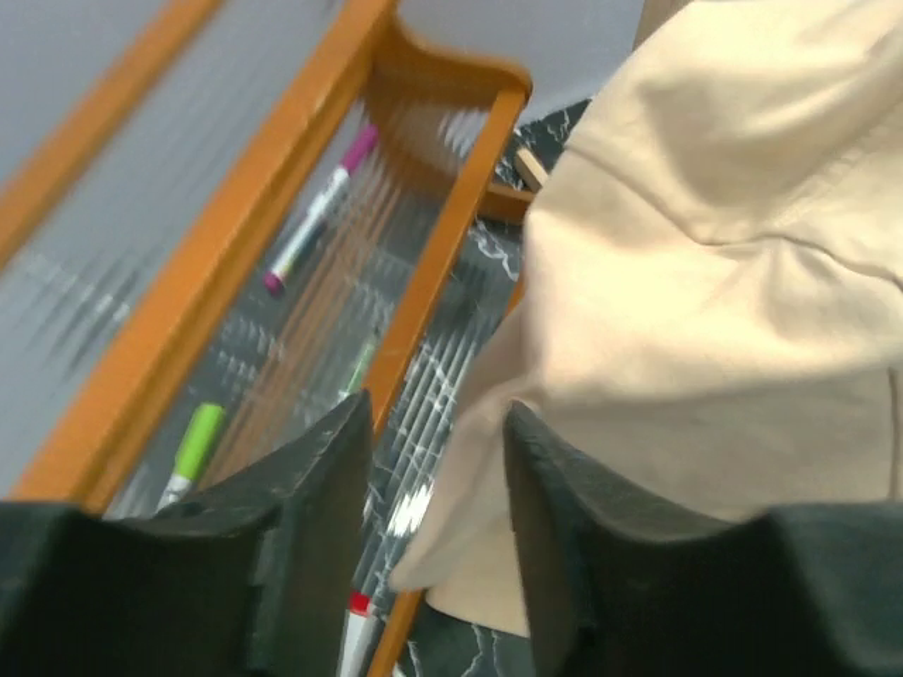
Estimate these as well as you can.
**Question:** need to line the fingers up with the pink marker at (330, 196), which way, left or right?
a) left
b) right
**Answer:** a)

**Question:** In gripper-forward terms, how far away is the pink marker at (330, 196) from the tips?
a) 238 mm
b) 361 mm
**Answer:** a)

